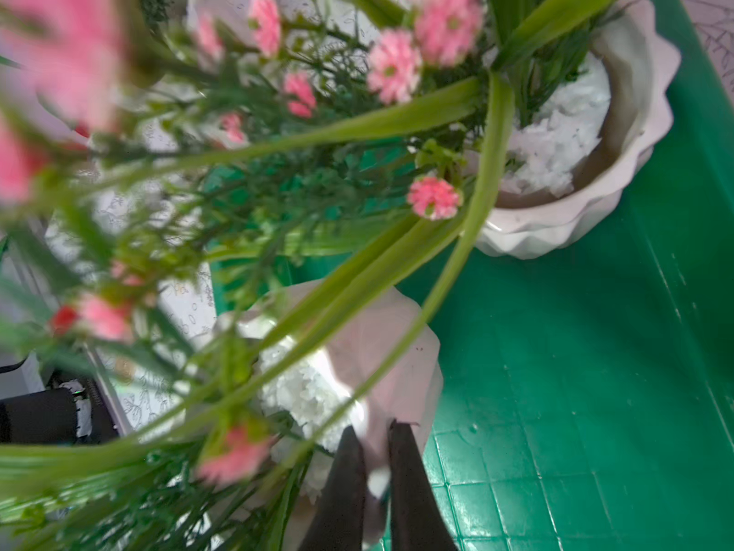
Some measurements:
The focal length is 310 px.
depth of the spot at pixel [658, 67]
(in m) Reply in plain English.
The camera is separated from the spot at pixel [658, 67] by 0.090 metres.

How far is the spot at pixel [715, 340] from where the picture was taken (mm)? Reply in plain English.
Looking through the camera, the spot at pixel [715, 340] is about 140 millimetres away.

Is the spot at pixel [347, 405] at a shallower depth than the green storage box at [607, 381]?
Yes

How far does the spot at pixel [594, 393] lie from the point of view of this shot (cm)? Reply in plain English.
Seen from the camera, the spot at pixel [594, 393] lies at a depth of 15.8 centimetres.

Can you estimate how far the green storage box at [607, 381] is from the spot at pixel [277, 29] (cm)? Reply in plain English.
The real-world distance between the spot at pixel [277, 29] and the green storage box at [607, 381] is approximately 19.6 centimetres.

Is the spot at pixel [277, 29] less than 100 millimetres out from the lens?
Yes

